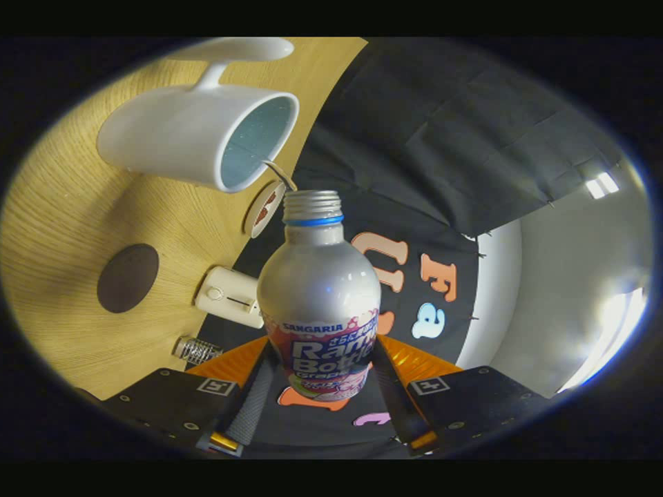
> closer one? the spot at pixel <443, 273> / the white mug located at <194, 138>
the white mug located at <194, 138>
> closer one? the round dark brown coaster located at <128, 277> / the spot at pixel <454, 164>
the round dark brown coaster located at <128, 277>
> closer one? the small white box located at <229, 297> / the silver aluminium bottle located at <318, 284>
the silver aluminium bottle
